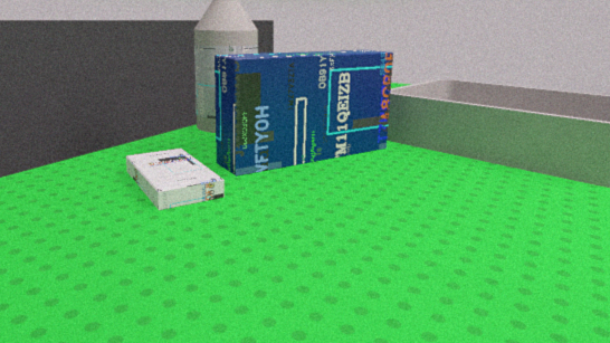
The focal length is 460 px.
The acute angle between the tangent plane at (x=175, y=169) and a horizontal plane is 0 deg.
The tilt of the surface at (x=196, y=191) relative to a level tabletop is 89 deg.
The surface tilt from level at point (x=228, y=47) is 89 deg.
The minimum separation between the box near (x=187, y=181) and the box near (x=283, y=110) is 1 inch.
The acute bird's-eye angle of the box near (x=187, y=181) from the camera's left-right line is 56 deg.
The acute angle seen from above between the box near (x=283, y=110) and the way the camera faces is 54 deg.
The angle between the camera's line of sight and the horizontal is 19 deg.
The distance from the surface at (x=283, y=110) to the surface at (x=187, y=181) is 4 inches.
